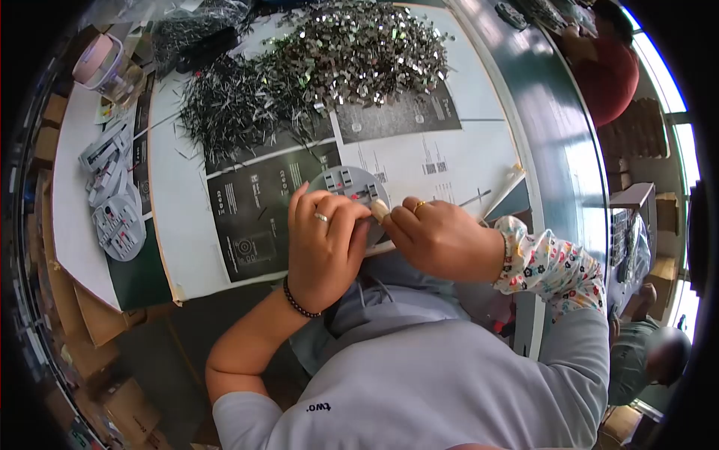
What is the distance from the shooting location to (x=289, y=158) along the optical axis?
0.878 feet

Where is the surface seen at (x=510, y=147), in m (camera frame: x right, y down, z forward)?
(0.261, -0.152, 0.299)

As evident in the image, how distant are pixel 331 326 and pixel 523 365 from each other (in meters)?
0.319

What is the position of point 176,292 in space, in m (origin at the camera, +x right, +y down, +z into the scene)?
(-0.268, 0.081, 0.258)

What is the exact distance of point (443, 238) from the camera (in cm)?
20.0

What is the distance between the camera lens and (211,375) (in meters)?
0.235

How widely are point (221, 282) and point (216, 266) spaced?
0.071ft

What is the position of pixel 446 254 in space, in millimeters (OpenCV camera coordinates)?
(85, 15, 203)

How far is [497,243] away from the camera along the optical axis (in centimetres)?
20.8

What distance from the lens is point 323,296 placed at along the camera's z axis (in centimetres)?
23.2

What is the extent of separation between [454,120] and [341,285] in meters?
0.280

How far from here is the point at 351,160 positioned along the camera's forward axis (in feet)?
0.915

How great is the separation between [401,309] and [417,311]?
0.099 feet

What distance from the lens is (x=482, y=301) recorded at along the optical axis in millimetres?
1392

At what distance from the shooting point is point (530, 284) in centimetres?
19.9

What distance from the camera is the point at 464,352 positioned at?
182 mm
